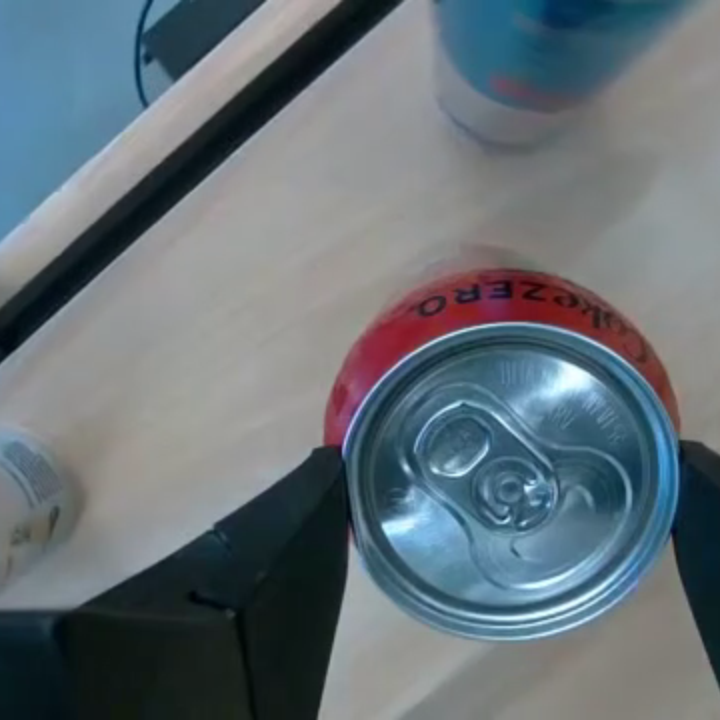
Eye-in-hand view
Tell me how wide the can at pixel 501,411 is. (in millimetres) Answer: 50 millimeters.
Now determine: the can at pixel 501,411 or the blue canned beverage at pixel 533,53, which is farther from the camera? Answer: The blue canned beverage.
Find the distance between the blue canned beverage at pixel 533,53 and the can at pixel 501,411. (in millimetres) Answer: 76 millimeters.
